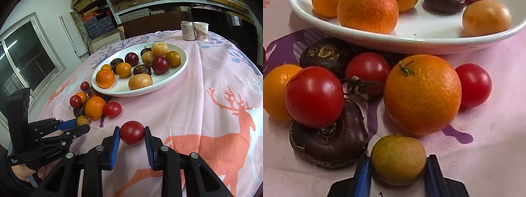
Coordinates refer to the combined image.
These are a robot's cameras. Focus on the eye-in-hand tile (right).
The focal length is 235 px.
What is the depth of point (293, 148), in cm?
12.2
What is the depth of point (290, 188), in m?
0.118
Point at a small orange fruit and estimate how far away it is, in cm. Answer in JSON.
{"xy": [275, 92], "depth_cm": 12.4}
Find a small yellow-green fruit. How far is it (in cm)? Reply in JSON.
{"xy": [398, 165], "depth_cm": 10.9}
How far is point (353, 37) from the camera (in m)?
0.149
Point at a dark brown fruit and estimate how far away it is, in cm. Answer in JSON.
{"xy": [328, 144], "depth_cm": 11.7}
